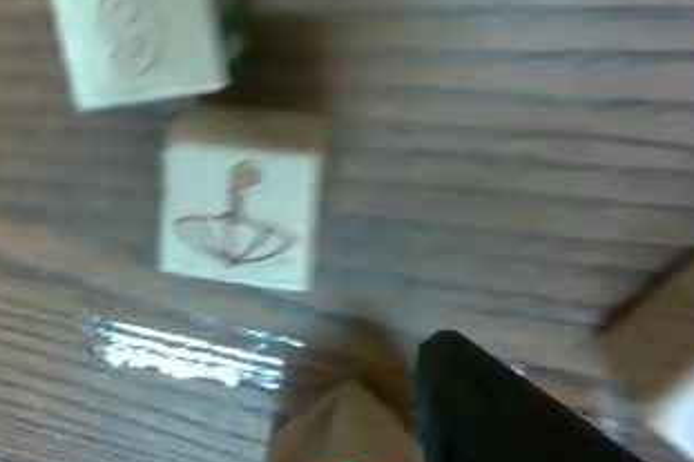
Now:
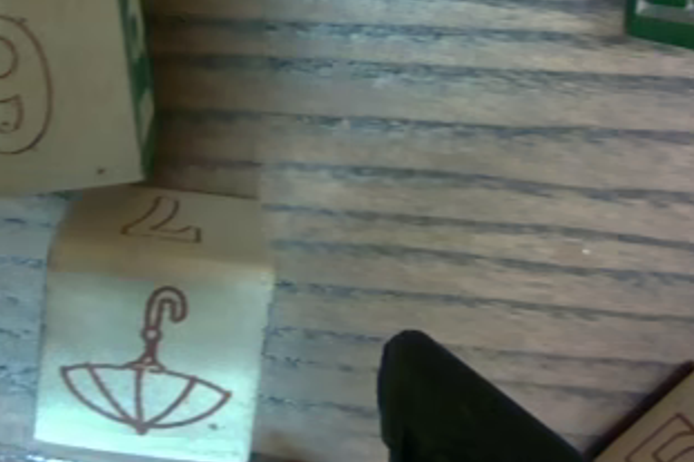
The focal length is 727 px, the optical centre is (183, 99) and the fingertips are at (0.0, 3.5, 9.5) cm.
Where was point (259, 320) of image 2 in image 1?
[314, 188]
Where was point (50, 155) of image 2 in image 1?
[161, 76]
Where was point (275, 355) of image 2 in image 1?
[342, 234]
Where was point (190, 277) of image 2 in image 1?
[263, 154]
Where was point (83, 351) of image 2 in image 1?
[190, 207]
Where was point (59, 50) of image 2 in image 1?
[164, 6]
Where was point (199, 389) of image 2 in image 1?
[271, 235]
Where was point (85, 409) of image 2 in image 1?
[193, 249]
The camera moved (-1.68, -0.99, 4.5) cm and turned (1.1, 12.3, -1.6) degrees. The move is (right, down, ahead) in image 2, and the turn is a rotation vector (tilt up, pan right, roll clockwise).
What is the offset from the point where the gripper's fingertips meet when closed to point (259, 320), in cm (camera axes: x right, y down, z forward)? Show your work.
Match in image 1: (314, 188)
Lens distortion: small
Without the rotation = (314, 188) rotated by (-1.1, -12.3, 1.6) degrees = (154, 202)
Parallax in y = 202 - 320 = -118 px
Pixels from centre = 202 - 99 = 103 px
Depth = (focal length * move down - pixels from centre * move ahead) / parallax = (727 * (-0.99) - 103 * 4.5) / (-118) = (-719.73 - 463.5) / (-118) = -1183.23 / (-118) = 10.0 cm
Right of the camera = (x - centre x) * depth / focal length = (259 - 183) * 10.0 / 727 = 1.0 cm
Down from the camera = (y - centre y) * depth / focal length = (320 - 99) * 10.0 / 727 = 3.0 cm
From the fingertips = (right, down, depth) - fingertips = (1.0, 3.0, 10.0) - (0.0, 3.5, 9.5) = (1.0, -0.5, 0.5) cm
Between the fingers? maybe
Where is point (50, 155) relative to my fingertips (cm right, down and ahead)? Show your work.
Match in image 1: (161, 76)
Lens distortion: small
Without the rotation = (161, 76) rotated by (-1.1, -12.3, 1.6) degrees = (2, 87)
Parallax in y = 87 - 155 = -68 px
Pixels from centre = 87 - 99 = -12 px
Depth = (focal length * move down - pixels from centre * move ahead) / parallax = (727 * (-0.99) - (-12) * 4.5) / (-68) = (-719.73 - (-54)) / (-68) = -665.73 / (-68) = 9.8 cm
Right of the camera = (x - centre x) * depth / focal length = (50 - 183) * 9.8 / 727 = -1.8 cm
Down from the camera = (y - centre y) * depth / focal length = (155 - 99) * 9.8 / 727 = 0.8 cm
From the fingertips = (right, down, depth) - fingertips = (-1.8, 0.8, 9.8) - (0.0, 3.5, 9.5) = (-1.8, -2.7, 0.3) cm
Between the fingers? no
